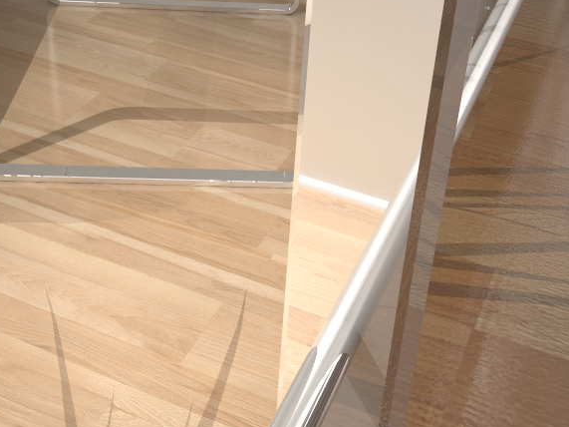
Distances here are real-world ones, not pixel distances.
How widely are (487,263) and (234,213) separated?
2.45ft

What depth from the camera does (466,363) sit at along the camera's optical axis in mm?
368

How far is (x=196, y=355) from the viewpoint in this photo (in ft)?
3.17

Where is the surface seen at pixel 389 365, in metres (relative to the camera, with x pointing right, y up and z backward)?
(0.02, -0.04, -0.22)

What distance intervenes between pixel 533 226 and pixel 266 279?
64cm

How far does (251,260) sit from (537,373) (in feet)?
2.38

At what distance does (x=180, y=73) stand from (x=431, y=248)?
48.4 inches

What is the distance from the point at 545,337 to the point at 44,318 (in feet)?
2.36

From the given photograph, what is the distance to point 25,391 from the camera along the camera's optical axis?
921 mm

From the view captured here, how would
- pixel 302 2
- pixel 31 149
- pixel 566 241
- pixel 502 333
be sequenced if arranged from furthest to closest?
pixel 302 2 → pixel 31 149 → pixel 566 241 → pixel 502 333

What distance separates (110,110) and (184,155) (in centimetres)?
16

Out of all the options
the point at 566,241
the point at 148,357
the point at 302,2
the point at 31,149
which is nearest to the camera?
the point at 566,241

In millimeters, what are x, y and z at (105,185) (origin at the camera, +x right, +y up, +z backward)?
(-236, 39, -1177)

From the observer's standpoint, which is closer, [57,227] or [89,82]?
[57,227]

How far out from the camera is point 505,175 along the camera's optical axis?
469mm

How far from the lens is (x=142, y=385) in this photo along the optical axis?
93cm

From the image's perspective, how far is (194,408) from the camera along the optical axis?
0.91 metres

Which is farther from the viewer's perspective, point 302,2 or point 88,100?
point 302,2

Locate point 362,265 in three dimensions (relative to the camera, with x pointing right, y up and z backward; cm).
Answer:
(2, -1, -20)

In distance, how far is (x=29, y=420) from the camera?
896mm

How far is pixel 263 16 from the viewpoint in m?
1.59

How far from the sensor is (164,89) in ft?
4.49

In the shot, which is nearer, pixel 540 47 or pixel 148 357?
pixel 540 47
